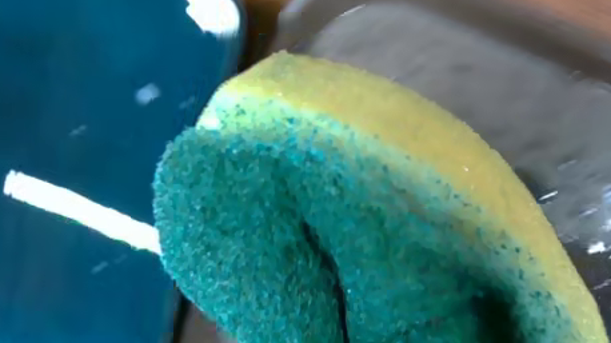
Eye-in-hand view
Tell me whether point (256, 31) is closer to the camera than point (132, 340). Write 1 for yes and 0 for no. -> 1
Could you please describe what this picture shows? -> A close-up of a curved teal-green and yellow sponge, with a shiny dark blue surface on the left and a blurry grey-brown surface on the right.
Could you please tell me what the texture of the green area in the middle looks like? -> Rough and grainy
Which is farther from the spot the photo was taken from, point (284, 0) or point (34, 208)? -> point (34, 208)
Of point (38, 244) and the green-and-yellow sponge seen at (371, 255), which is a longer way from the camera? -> point (38, 244)
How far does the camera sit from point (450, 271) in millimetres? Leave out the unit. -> 70
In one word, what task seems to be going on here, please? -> Cleaning
